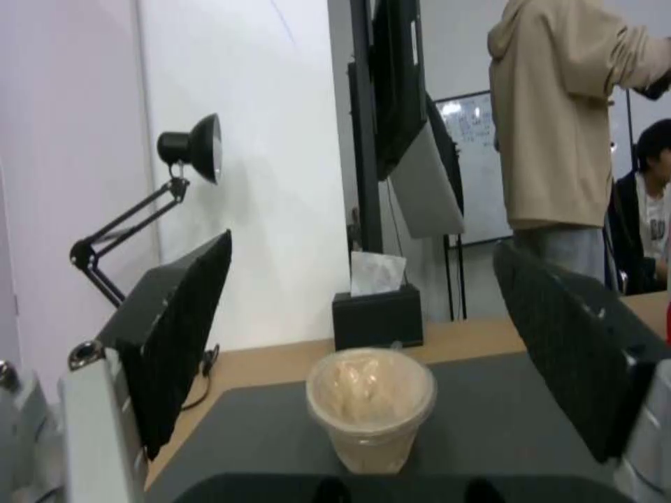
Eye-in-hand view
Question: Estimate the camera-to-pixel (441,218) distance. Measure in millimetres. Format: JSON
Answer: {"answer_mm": 1992}

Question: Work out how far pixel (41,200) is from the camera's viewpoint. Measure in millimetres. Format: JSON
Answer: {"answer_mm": 942}

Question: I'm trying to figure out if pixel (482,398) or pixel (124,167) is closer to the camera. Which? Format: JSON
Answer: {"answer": "pixel (482,398)"}

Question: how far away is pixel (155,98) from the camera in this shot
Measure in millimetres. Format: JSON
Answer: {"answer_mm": 949}

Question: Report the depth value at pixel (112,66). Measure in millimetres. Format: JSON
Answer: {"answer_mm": 927}

